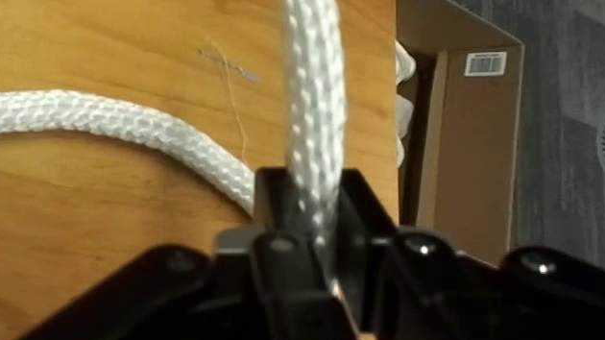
Measured from the camera, the closer of pixel (417, 249) and pixel (601, 168) is pixel (417, 249).
The estimated depth of pixel (352, 193) from the camera is 158 millimetres.
Weighing pixel (66, 327) against pixel (263, 73) for camera distance, the nearer is pixel (66, 327).
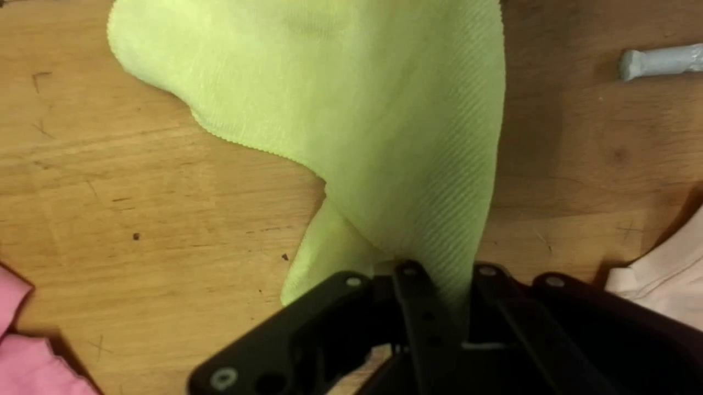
The estimated depth of pixel (407, 181) from the camera is 146 millimetres.
Weighing pixel (441, 145) against pixel (0, 122) for camera distance, the nearer is pixel (441, 145).
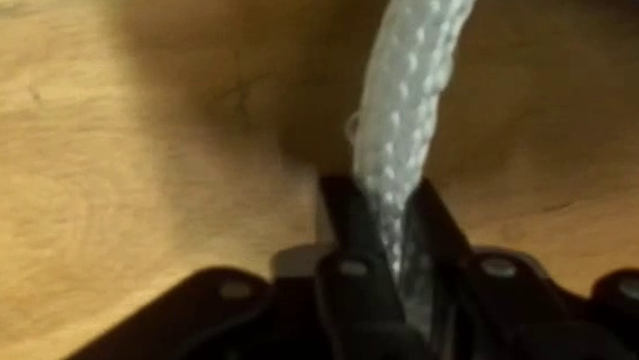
The estimated depth of pixel (271, 238) from the camera is 182 millimetres.
Weighing pixel (494, 253) against pixel (345, 157) for camera distance, the nearer is pixel (494, 253).
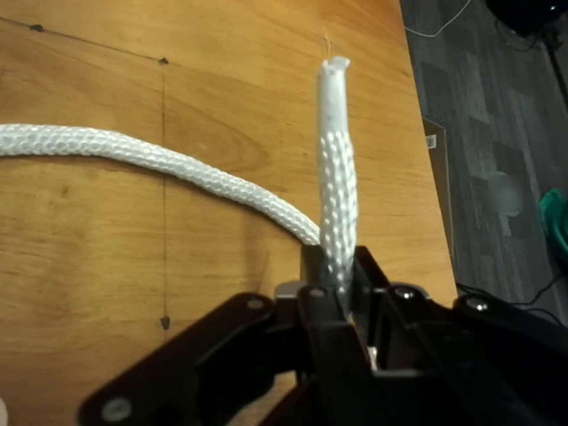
The estimated depth of pixel (165, 300) from the camera is 214 millimetres.
Weighing pixel (228, 25) against pixel (541, 93) for camera distance, the nearer is pixel (228, 25).
